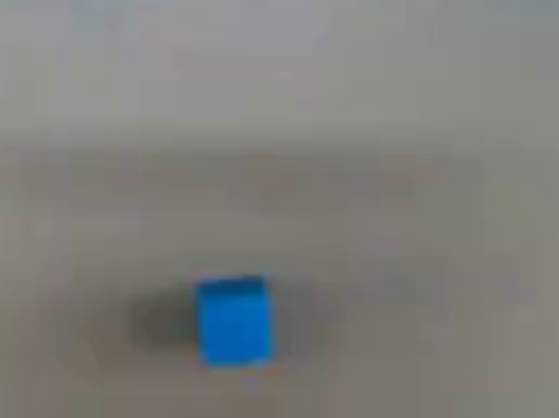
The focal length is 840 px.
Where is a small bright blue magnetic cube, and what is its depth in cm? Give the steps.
Location: (232, 304)
Opposite edges: (232, 279), (238, 365)
Size in the image = √((238 - 232)² + (365 - 279)²) = 86 px
Physical size ≈ 4.5 cm
Distance = focal length · physical size / size in the image = 840 · 4.5 / 86 = 44.0 cm
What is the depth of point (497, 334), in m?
0.463
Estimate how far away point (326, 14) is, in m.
0.423
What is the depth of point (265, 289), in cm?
43.3
